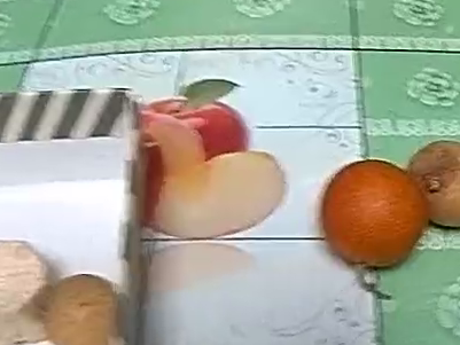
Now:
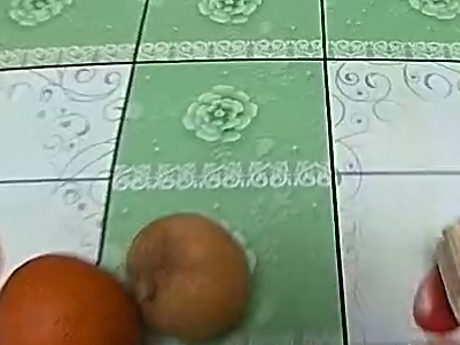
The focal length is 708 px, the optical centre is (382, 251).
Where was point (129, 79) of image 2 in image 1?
[355, 60]
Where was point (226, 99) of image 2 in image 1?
[435, 77]
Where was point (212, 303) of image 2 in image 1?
out of view
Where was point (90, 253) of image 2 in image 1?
hidden
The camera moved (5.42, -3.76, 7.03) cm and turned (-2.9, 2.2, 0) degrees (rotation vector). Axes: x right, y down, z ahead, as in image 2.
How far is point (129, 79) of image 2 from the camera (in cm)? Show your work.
Match in image 1: (355, 60)
Lens distortion: too large to triangulate
Depth by eye ≈ 19.7 cm
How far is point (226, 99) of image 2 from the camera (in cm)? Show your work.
Match in image 1: (435, 77)
Lens distortion: too large to triangulate
Depth by eye ≈ 19.6 cm
